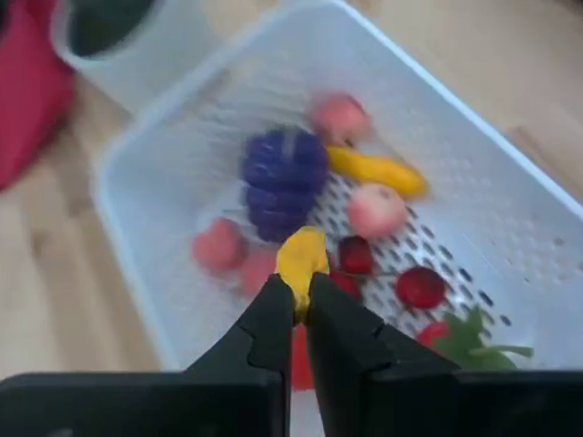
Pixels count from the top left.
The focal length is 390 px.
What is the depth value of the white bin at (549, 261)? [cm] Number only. 17.2
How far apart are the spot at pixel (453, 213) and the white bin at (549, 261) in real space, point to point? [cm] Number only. 5.8
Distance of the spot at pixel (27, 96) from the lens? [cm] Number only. 32.8
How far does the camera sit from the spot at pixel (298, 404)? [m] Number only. 0.219
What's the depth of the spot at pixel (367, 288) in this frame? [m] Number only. 0.227
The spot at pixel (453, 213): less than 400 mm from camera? yes
